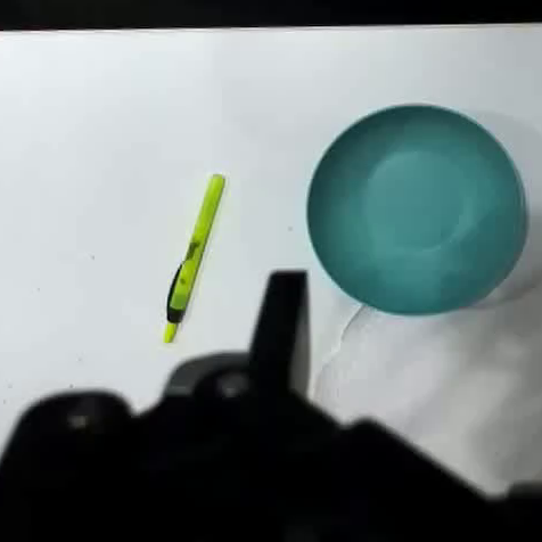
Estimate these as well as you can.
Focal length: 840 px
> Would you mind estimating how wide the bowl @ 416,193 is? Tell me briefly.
Something like 18.1 cm.
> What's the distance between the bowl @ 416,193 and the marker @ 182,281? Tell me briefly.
Just about 21.9 cm.
